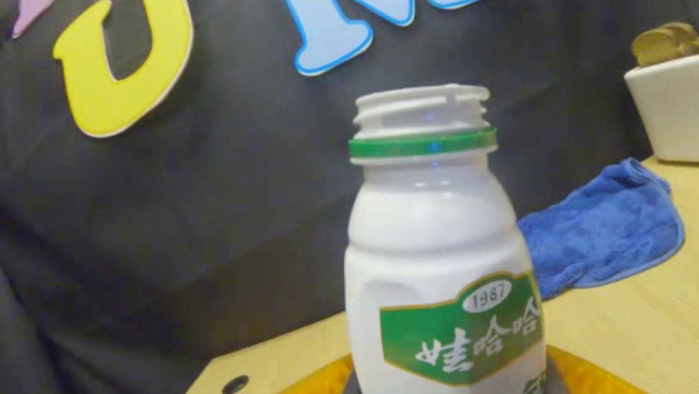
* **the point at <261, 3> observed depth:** 54.0 centimetres
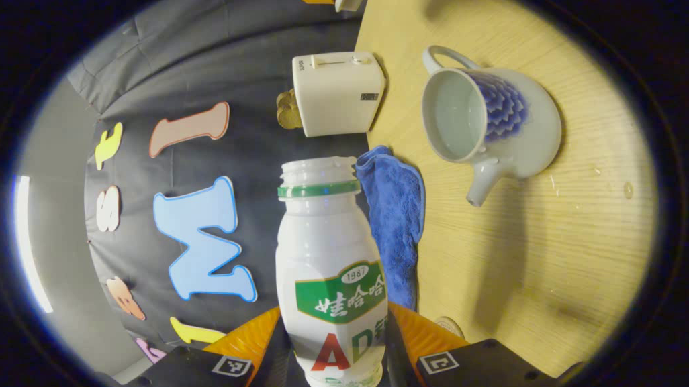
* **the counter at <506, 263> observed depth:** 14.6 centimetres
